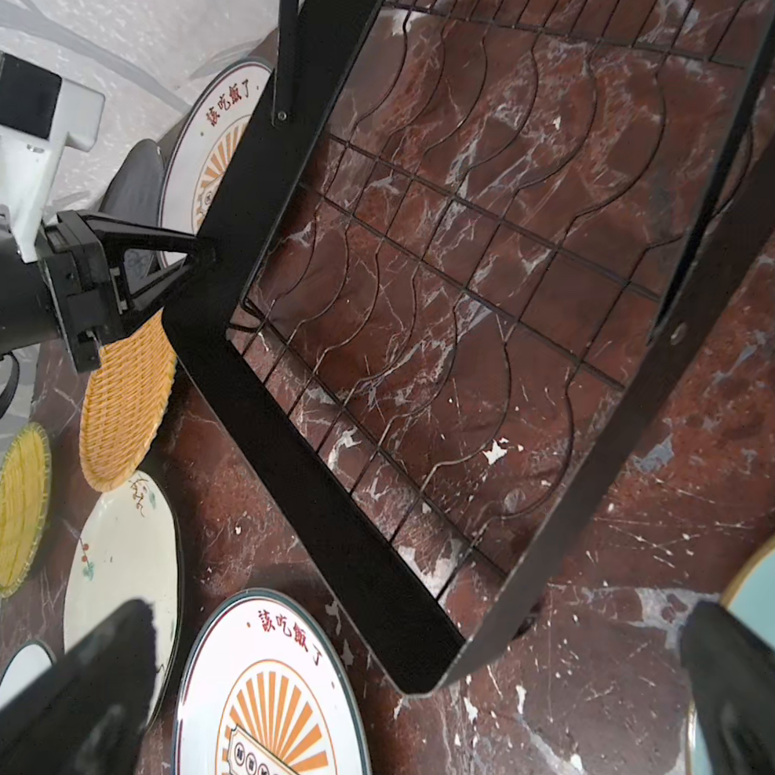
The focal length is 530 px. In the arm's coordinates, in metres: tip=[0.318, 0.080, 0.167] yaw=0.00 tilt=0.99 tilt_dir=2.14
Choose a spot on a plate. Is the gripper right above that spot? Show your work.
Plate: pixel (267, 715)
Where the gripper would land: (661, 557)
Gap right in the image ≈ -0.237 m
Gap up in the image ≈ -0.092 m
Image right, in the arm's axes = (cos(yaw), sin(yaw)) = (cos(0.00), sin(0.00)) = (1.000, 0.000)
Image up, in the arm's axes = (-sin(yaw), cos(yaw)) = (0.000, 1.000)
Move = gap right × image right + gap up × image up = -0.237 × (1.000, 0.000) + (-0.092) × (0.000, 1.000) = (-0.237, -0.092) m
Goal = tip + move = (0.318, 0.080) + (-0.237, -0.092) = (0.081, -0.012) m
Length of the move = √((-0.237)² + (-0.092)²) = 0.254 m
Lined up (within 0.02 m)? 0.254 ≥ 0.02, so no
